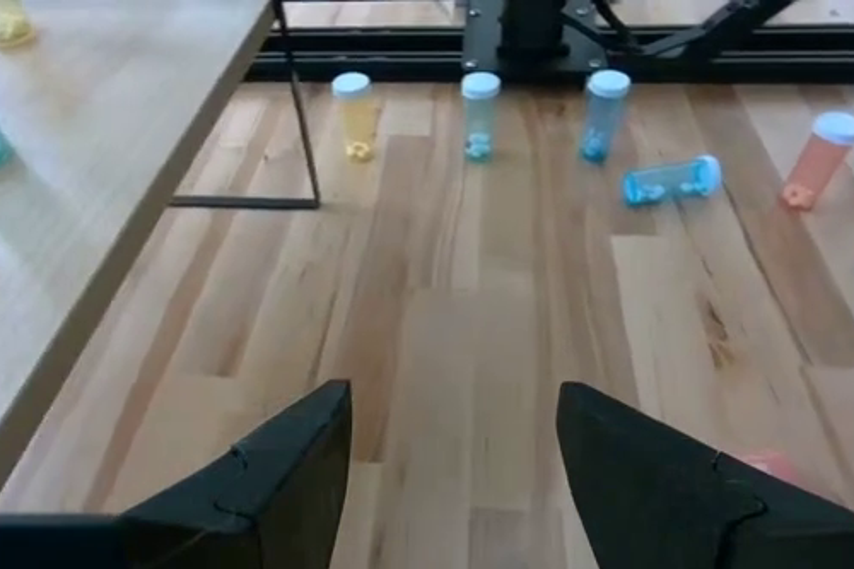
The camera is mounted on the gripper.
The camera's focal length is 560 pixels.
how far r the fingers from the blue bottle at pixel (687, 180)
Use inches. Answer in JSON. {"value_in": 13.9}
Would the gripper have to move left or right to meet the pink bottle at pixel (839, 127)? Answer in JSON. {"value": "right"}
Distance of the white cap at pixel (482, 84) from the lens, in inches? Answer in JSON. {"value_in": 15.4}
How far do you have to raise or lower the gripper, in its own frame, to point straight at the pink bottle at pixel (839, 127), in inches? Answer in JSON. Use signs: + is down. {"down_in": -1.9}
How far left or right should I steer the arm to line up with the white cap at pixel (482, 84), in inches? Answer in JSON. Use signs: + is right. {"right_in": 1.4}
